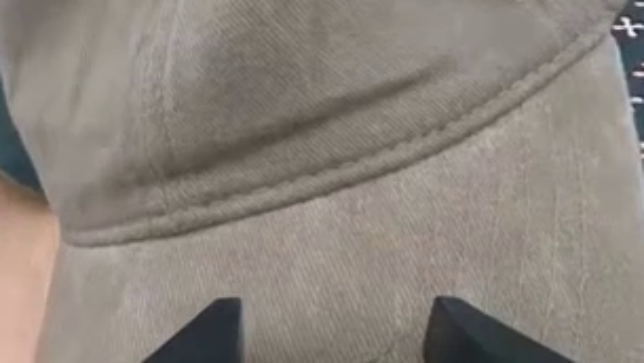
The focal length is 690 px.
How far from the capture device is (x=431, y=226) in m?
0.133

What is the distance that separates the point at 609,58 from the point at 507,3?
2.6 cm

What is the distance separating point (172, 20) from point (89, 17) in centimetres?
2.7

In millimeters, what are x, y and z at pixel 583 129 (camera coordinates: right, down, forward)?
(54, -11, 148)

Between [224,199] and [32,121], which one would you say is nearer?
[224,199]

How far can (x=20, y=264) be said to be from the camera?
11.82 inches

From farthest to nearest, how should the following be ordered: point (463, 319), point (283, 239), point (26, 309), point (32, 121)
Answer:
point (26, 309)
point (32, 121)
point (283, 239)
point (463, 319)

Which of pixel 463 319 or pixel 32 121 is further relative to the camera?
pixel 32 121

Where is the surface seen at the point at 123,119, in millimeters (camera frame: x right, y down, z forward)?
(-42, -13, 140)

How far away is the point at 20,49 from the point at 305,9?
0.075m

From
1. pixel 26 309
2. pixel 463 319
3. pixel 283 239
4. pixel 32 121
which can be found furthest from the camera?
pixel 26 309

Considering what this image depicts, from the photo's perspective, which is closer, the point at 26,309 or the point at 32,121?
the point at 32,121

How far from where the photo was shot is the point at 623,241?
0.449ft

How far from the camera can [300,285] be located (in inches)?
4.93

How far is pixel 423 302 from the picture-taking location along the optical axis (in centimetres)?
12.4

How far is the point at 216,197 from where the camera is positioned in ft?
0.449

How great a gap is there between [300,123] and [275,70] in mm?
12

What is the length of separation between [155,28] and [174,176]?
0.105 feet

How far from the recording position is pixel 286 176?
0.449ft

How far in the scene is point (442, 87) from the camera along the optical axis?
0.146 m

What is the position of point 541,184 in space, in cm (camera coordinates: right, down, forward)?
(4.3, 0.1, 14.0)

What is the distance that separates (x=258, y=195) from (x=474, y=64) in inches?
2.13

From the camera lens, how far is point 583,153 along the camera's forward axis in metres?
0.145
